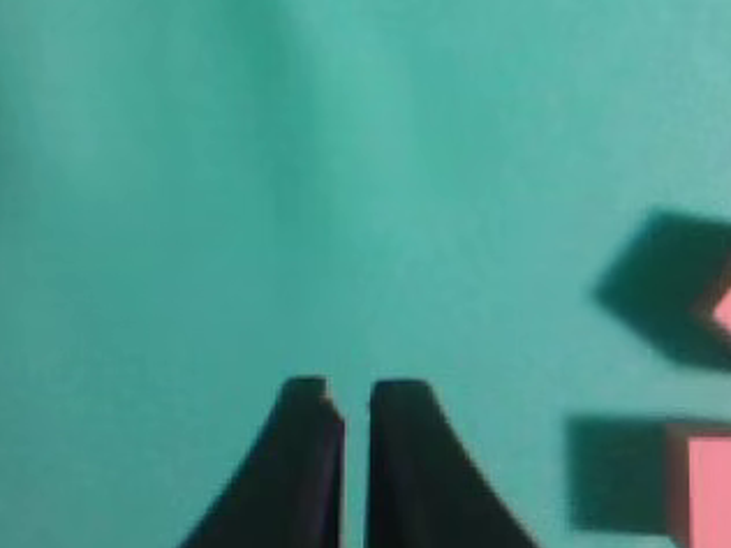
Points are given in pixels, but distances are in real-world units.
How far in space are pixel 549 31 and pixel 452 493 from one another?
0.765 ft

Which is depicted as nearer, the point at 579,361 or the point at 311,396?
the point at 311,396

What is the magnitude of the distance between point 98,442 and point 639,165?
0.165m

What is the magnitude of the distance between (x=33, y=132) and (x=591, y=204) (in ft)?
0.508

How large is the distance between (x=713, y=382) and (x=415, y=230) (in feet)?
0.290

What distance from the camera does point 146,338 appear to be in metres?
0.314

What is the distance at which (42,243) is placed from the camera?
0.314 m

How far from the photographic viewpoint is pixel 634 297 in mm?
309

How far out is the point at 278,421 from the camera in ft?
0.350

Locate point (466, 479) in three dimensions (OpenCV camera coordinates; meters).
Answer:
(0.008, 0.017, 0.097)

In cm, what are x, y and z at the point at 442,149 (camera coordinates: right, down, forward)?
(2.1, -3.4, 31.0)

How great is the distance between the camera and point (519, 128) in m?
0.309

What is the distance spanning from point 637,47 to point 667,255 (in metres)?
0.057

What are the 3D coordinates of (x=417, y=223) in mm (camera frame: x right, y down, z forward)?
(14, -14, 310)

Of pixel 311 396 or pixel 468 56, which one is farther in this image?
pixel 468 56

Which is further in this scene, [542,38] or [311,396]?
[542,38]

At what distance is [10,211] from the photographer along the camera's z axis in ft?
1.031

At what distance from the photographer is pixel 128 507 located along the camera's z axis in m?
0.316

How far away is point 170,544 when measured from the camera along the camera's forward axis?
31.6 cm

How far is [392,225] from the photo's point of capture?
311 mm

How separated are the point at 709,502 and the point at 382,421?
197mm
